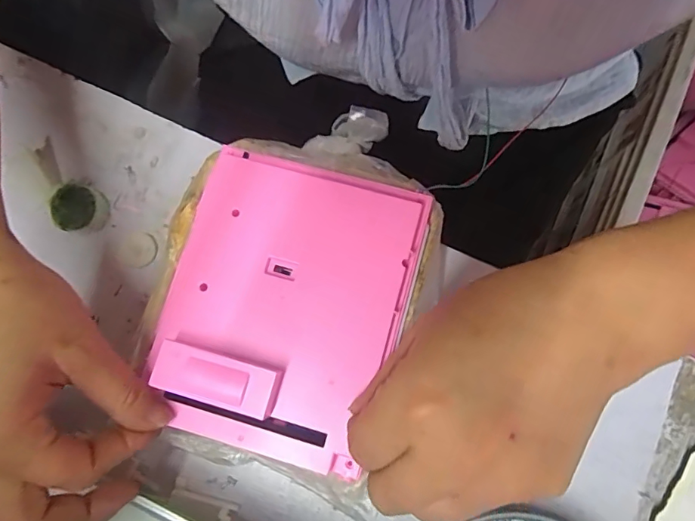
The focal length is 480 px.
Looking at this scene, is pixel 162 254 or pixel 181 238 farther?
pixel 162 254

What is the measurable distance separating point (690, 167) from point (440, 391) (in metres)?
0.703

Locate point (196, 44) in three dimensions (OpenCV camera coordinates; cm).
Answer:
(-24.6, -35.1, 78.0)

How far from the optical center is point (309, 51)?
0.290 metres

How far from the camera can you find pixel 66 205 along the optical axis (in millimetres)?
316

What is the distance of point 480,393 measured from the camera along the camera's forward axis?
16.4 centimetres

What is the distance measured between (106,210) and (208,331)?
0.458ft

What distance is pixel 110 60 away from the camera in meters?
0.921

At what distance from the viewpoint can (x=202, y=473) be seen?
29.7cm

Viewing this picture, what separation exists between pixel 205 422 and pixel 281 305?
0.072 metres

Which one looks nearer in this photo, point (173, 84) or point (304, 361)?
point (304, 361)

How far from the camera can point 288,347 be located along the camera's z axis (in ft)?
0.830

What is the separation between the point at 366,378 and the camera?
0.248 m

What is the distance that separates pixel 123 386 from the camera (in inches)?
8.83

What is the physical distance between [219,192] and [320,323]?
96 mm

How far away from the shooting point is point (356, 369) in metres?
0.250

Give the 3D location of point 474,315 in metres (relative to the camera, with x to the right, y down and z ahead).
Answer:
(0.049, 0.021, 0.185)

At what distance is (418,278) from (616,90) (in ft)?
0.804

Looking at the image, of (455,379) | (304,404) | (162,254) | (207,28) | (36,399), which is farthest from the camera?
(207,28)

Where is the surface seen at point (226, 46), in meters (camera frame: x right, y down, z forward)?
(-0.115, -0.203, 0.457)

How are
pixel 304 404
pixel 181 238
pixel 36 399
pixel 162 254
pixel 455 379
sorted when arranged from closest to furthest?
pixel 455 379
pixel 36 399
pixel 304 404
pixel 181 238
pixel 162 254

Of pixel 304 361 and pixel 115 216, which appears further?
pixel 115 216

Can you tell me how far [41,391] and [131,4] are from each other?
0.948 metres
